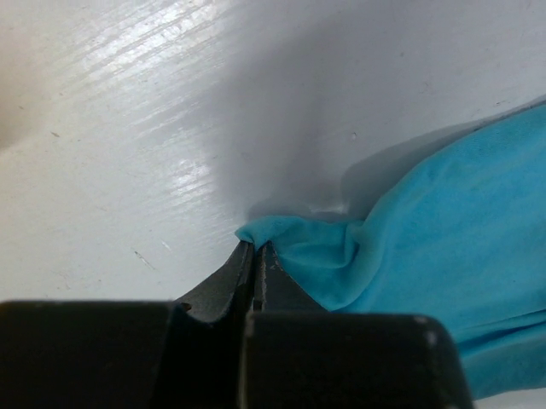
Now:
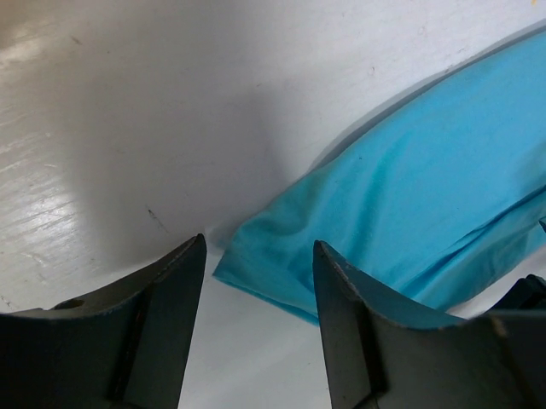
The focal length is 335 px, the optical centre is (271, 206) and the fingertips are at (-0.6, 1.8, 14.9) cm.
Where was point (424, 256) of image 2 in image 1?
[458, 323]
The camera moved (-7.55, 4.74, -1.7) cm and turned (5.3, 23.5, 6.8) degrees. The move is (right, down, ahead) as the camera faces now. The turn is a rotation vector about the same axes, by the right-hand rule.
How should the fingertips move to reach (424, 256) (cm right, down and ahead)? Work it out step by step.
Same point in image 1: (458, 323)
Lens distortion: small
Without the rotation = (458, 323) rotated by (-5.3, -23.5, -6.8) degrees = (320, 328)
Disparity in x = 320 − 424 = -104 px
Pixels from centre = 320 − 271 = 49 px
Depth = (focal length × move right − pixels from centre × move ahead) ÷ disparity = (335 × (-7.55) − 49 × (-1.7)) ÷ (-104) = (-2529.25 − (-83.3)) ÷ (-104) = -2445.95 ÷ (-104) = 23.5 cm
Right of the camera = (x − centre x) × depth ÷ focal length = (424 − 271) × 23.5 ÷ 335 = 10.7 cm
Down from the camera = (y − centre y) × depth ÷ focal length = (256 − 206) × 23.5 ÷ 335 = 3.5 cm
From the fingertips = (right, down, depth) − fingertips = (10.7, 3.5, 23.5) − (-0.6, 1.8, 14.9) = (11.3, 1.7, 8.6) cm
Is that point where the fingertips would close? no
